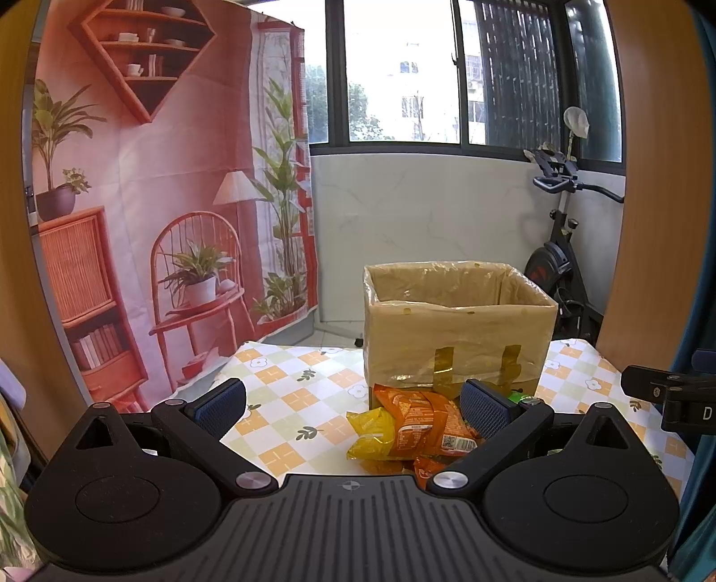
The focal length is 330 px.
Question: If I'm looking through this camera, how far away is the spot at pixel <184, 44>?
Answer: I'd estimate 777 mm.

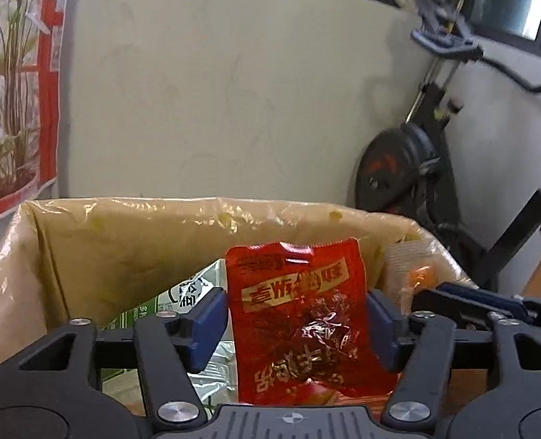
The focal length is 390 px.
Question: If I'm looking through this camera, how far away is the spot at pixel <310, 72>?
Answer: I'd estimate 1443 mm.

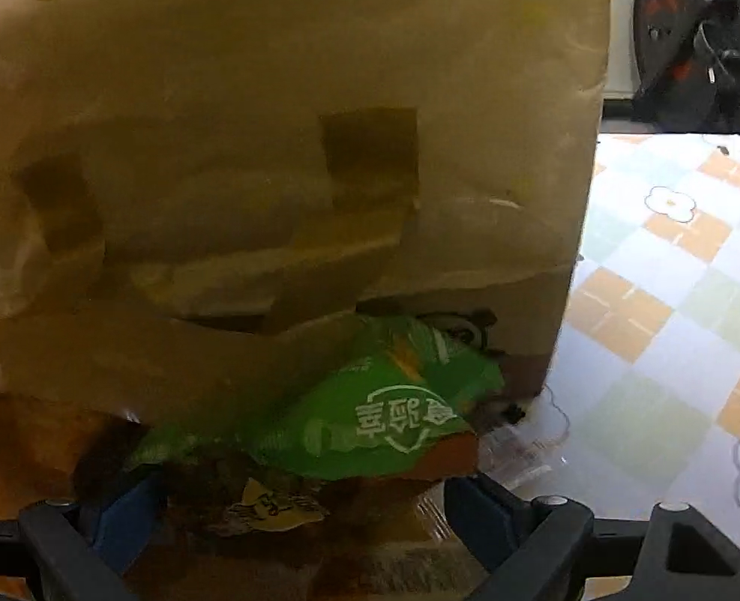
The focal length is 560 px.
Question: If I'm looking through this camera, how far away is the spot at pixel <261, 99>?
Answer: I'd estimate 151 mm.

